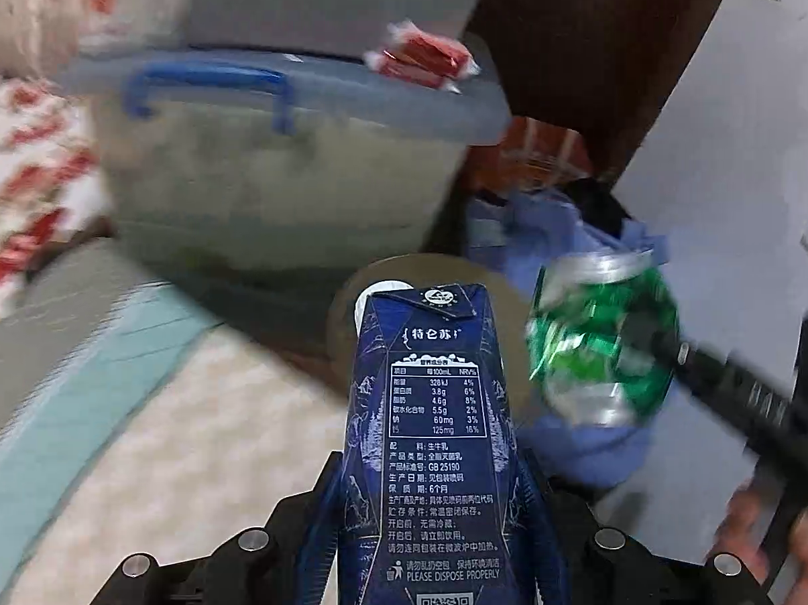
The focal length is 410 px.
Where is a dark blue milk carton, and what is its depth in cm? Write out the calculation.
Pixel: (436, 469)
Opposite edges: (341, 477), (529, 477)
Span in pixels = 529 - 341 = 188 px
Physical span: about 4.9 cm
Distance from the camera = focal length * physical span / span in pixels = 410 * 4.9 / 188 = 10.7 cm
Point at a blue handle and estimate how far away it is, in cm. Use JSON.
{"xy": [206, 77], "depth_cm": 21.5}
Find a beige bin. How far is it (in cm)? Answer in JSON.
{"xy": [510, 288], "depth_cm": 42.7}
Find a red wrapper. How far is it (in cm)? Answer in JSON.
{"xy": [423, 57], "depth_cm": 25.3}
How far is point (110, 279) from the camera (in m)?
0.285
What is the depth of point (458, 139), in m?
0.304
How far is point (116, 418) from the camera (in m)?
0.221
